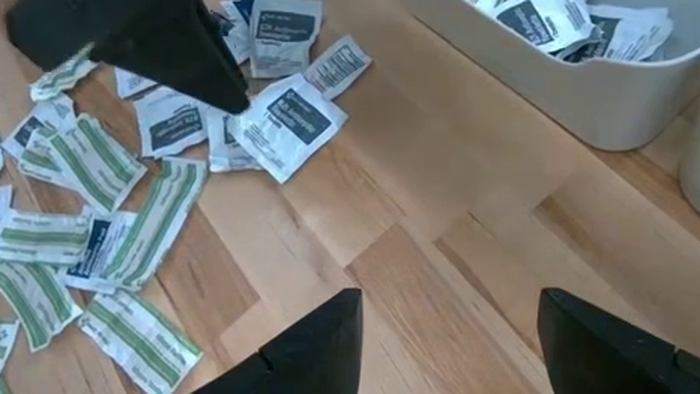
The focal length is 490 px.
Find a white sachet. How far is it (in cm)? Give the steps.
Position in the image: (287, 18)
Edge pixels: (250, 37), (316, 37)
Size in the image = 316 - 250 = 66 px
Real size ≈ 4.4 cm
Distance from the camera = focal length · real size / size in the image = 490 · 4.4 / 66 = 32.7 cm
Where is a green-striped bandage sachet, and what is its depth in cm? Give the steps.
Position in the image: (178, 184)
Edge pixels: (122, 286), (190, 160)
Size in the image = √((190 - 122)² + (286 - 160)²) = 143 px
Real size ≈ 8.4 cm
Distance from the camera = focal length · real size / size in the image = 490 · 8.4 / 143 = 28.8 cm
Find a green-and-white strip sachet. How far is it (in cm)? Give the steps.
Position in the image: (147, 345)
Edge pixels: (116, 363), (163, 316)
Size in the image = √((163 - 116)² + (363 - 316)²) = 66 px
Real size ≈ 3.5 cm
Distance from the camera = focal length · real size / size in the image = 490 · 3.5 / 66 = 26.0 cm
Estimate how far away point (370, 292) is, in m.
0.248
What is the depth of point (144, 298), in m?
0.276
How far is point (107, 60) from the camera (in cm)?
21.9
